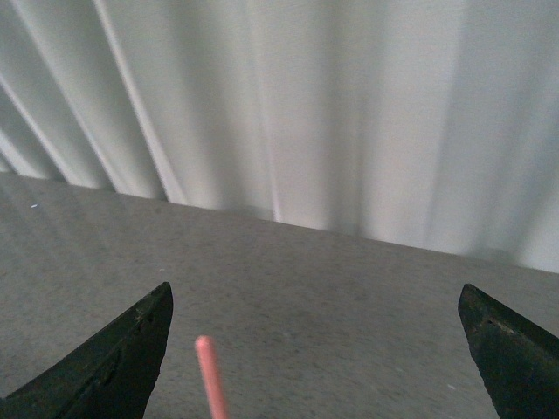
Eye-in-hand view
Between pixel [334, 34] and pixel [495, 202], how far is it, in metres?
0.274
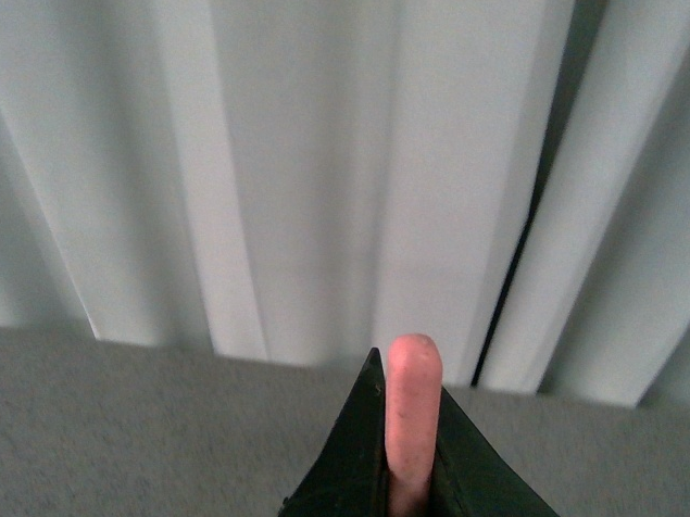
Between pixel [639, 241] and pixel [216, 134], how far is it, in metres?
0.386
